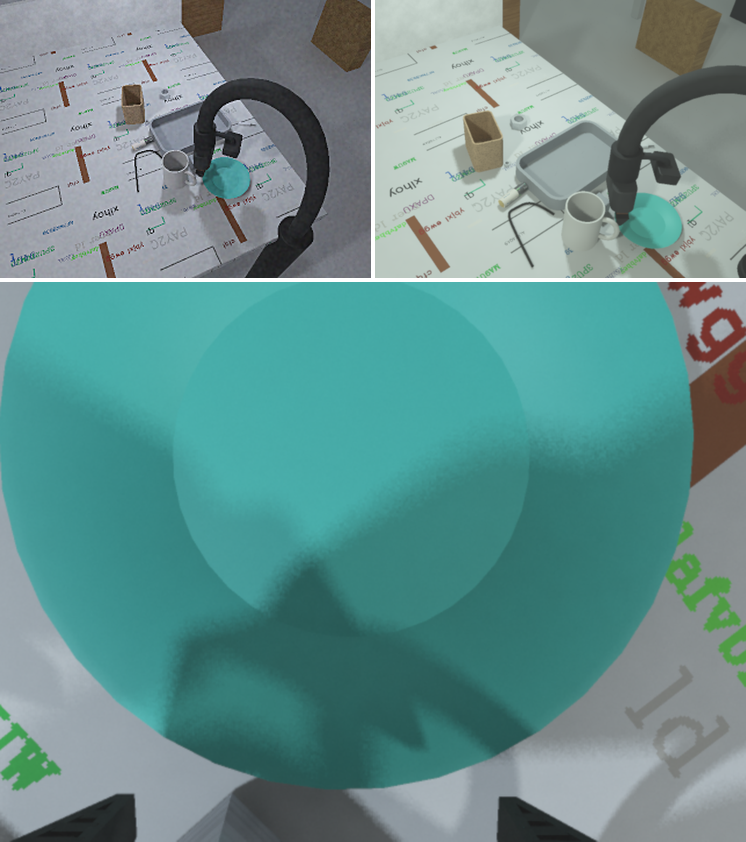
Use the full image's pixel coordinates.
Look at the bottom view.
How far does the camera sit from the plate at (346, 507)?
14.7 cm
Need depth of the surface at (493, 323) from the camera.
14.3 cm
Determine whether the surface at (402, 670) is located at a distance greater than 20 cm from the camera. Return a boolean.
false
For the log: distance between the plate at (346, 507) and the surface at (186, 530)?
3.6 cm
